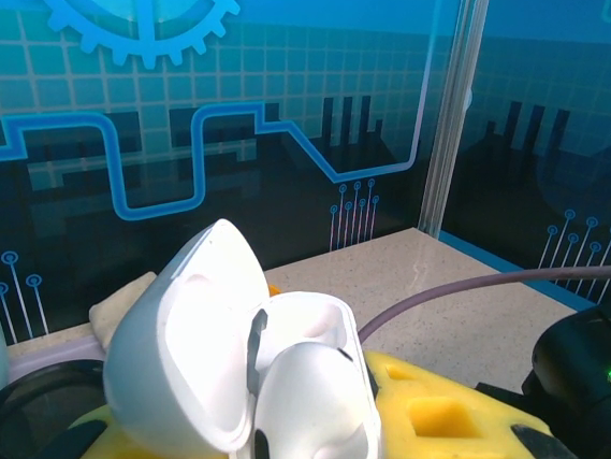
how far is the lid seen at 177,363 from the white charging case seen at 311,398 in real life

0.017 meters

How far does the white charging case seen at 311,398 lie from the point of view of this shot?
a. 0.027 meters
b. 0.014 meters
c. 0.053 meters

c.

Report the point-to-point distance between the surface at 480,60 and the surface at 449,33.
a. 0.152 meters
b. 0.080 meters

b.

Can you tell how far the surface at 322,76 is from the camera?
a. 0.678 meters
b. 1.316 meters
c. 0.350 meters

a.

